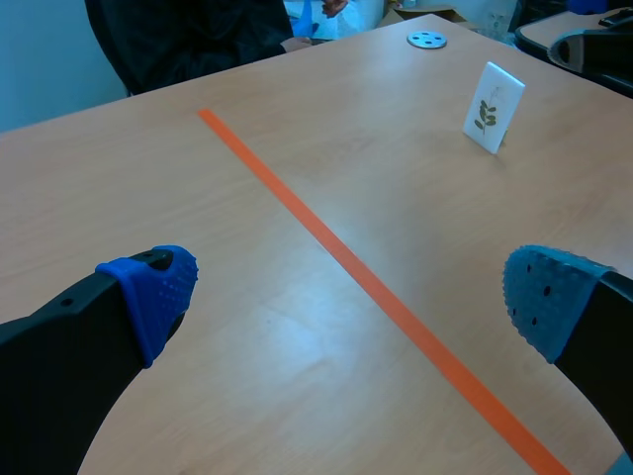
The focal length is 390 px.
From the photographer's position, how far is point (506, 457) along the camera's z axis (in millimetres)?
275

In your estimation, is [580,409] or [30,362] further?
[580,409]

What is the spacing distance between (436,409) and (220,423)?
0.535ft

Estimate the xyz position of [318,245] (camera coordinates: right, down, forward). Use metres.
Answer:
(-0.001, 0.001, 0.389)

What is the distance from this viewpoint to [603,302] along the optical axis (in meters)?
0.08

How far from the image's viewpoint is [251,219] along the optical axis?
409mm

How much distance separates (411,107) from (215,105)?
272 millimetres

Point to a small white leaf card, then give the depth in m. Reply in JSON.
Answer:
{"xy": [494, 108], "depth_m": 0.476}

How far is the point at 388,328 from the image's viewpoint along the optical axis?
33.6cm

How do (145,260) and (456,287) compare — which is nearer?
(145,260)

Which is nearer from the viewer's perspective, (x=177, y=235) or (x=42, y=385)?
(x=42, y=385)

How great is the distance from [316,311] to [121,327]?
26.8 centimetres

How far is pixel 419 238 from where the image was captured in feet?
1.30

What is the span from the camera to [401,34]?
2.289 ft

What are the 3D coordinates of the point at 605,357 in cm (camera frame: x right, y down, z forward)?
(5.8, 2.3, 7.8)

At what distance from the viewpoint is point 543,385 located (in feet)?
1.01

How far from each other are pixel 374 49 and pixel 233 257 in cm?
47.3

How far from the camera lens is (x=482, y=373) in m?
0.31
